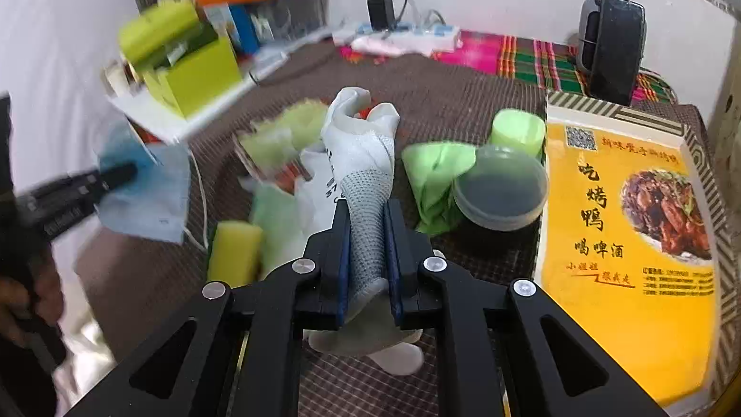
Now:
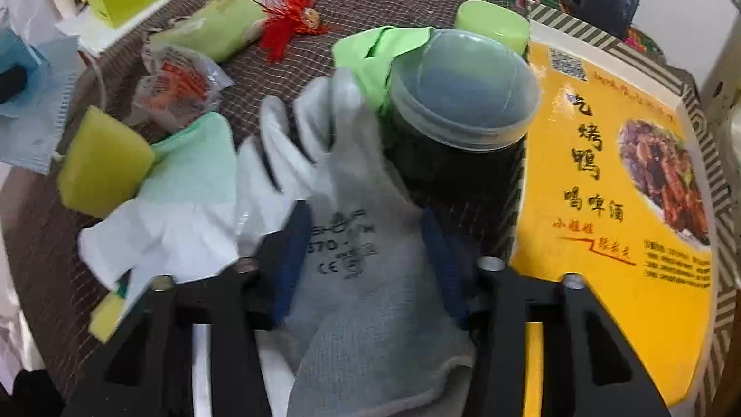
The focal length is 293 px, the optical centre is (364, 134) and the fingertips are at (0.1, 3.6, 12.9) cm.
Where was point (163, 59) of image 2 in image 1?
[262, 165]
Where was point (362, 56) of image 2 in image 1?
[430, 169]
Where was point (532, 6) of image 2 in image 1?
[549, 95]
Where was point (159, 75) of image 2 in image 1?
[268, 180]
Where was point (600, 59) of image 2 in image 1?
[608, 124]
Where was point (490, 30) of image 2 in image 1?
[516, 138]
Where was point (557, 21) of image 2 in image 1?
[570, 102]
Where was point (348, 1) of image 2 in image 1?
[403, 106]
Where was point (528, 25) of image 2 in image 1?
[545, 120]
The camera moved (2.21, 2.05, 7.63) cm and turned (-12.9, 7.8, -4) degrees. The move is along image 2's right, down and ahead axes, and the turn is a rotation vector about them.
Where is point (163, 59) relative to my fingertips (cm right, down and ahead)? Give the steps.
In image 1: (262, 165)
Lens distortion: too large to triangulate
Depth by eye ≈ 17.0 cm
Right of the camera ≈ -14.6 cm
Down from the camera ≈ -5.4 cm
From the fingertips = (right, down, depth) − fingertips = (-14.6, -5.4, 17.0) − (0.1, 3.6, 12.9) = (-14.7, -9.0, 4.1) cm
Between the fingers? no
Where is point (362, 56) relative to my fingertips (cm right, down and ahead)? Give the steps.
In image 1: (430, 169)
Lens distortion: small
Without the rotation = (430, 169) rotated by (12.9, -7.8, 4) degrees = (389, 106)
Disparity in y = 106 − 56 = 50 px
Pixels from centre = 106 − 134 = -28 px
Depth = (focal length × move down − pixels from centre × move ahead) ÷ disparity = (293 × 2.05 − (-28) × 7.63) ÷ 50 = (600.65 − (-213.64)) ÷ 50 = 814.29 ÷ 50 = 16.3 cm
Right of the camera ≈ -0.1 cm
Down from the camera ≈ -4.5 cm
From the fingertips = (right, down, depth) − fingertips = (-0.1, -4.5, 16.3) − (0.1, 3.6, 12.9) = (-0.2, -8.1, 3.4) cm
Between the fingers? no
